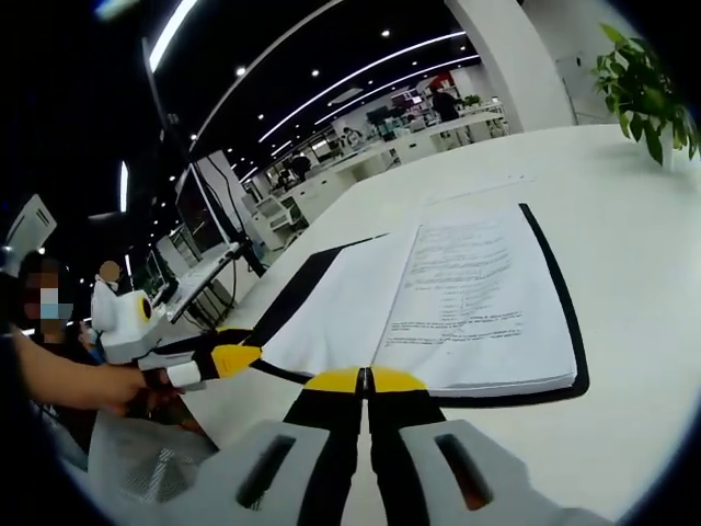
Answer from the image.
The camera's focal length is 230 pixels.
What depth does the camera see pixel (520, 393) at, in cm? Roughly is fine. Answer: 12 centimetres
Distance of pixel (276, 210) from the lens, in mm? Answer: 3165 millimetres
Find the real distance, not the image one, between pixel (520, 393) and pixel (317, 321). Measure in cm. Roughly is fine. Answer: 27 centimetres
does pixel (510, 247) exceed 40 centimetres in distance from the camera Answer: no
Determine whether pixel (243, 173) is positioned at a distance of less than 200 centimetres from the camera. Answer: no
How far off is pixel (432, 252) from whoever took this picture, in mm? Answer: 311 millimetres
